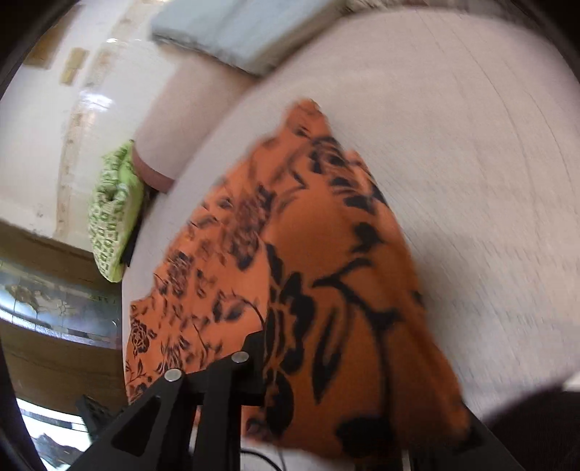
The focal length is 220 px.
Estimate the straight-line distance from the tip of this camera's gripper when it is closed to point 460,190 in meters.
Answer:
0.13

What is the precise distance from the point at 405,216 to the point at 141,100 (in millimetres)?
953

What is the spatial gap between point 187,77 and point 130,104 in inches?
16.45

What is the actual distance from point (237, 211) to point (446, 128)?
19.5 centimetres

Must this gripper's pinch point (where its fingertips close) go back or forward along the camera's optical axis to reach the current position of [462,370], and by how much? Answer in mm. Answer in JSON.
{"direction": "back", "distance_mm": 46}

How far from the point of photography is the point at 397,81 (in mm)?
160

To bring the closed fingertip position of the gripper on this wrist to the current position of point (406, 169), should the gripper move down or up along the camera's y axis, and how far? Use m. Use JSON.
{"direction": "up", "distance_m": 0.099}

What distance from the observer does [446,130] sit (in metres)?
0.12

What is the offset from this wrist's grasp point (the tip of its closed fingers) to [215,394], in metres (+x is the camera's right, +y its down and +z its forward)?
(-0.026, 0.007, -0.072)

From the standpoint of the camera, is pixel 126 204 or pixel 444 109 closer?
pixel 444 109

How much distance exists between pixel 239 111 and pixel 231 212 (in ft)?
1.05

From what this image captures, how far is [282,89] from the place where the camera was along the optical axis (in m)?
0.30

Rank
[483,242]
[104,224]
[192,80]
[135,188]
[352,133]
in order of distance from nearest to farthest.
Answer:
[483,242] → [352,133] → [192,80] → [104,224] → [135,188]

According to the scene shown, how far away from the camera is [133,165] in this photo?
21.05 inches

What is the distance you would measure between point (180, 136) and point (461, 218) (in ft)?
2.00

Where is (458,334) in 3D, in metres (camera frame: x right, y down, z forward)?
(0.090, 0.044, 0.092)

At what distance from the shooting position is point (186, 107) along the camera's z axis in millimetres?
421

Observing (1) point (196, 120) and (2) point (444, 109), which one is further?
(1) point (196, 120)

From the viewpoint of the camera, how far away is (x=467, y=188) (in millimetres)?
107

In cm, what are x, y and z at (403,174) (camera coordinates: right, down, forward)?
(7.9, -5.8, 14.0)

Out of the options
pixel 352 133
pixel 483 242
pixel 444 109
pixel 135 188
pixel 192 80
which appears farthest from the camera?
pixel 135 188

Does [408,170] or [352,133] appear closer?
[408,170]

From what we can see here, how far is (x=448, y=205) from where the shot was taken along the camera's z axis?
11.4cm

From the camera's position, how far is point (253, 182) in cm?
19.6

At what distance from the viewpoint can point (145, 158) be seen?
0.50 m

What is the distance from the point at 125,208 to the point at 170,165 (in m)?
0.19

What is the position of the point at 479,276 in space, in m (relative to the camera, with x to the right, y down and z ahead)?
(0.104, 0.012, 0.093)
